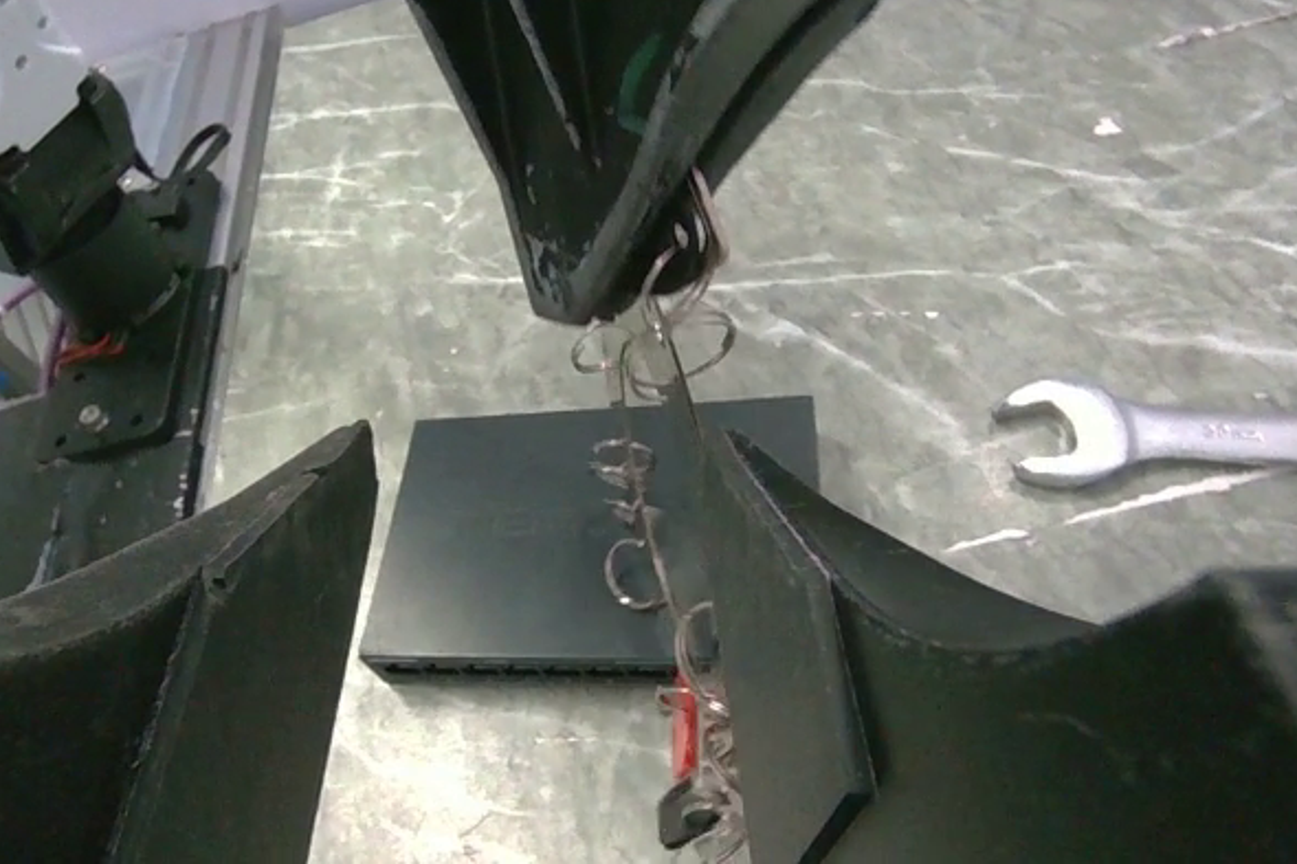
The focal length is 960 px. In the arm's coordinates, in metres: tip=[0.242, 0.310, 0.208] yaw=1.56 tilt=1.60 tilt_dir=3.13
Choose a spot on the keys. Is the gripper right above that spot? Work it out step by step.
Keys: at (686, 816)
Where the gripper would land: (701, 810)
Gap right in the picture ~ -0.005 m
Gap up in the picture ~ -0.001 m
Picture right, in the arm's axes = (cos(yaw), sin(yaw)) = (cos(1.56), sin(1.56)) = (0.011, 1.000)
Picture up, in the arm's axes = (-sin(yaw), cos(yaw)) = (-1.000, 0.011)
Move = gap right * picture right + gap up * picture up = -0.005 * (0.011, 1.000) + (-0.001) * (-1.000, 0.011) = (0.001, -0.005) m
Target = tip + move = (0.242, 0.310) + (0.001, -0.005) = (0.243, 0.305) m
Distance to move = sqrt(0.001**2 + (-0.005)**2) = 0.005 m
Lined up (within 0.02 m)? 0.005 < 0.02, so yes
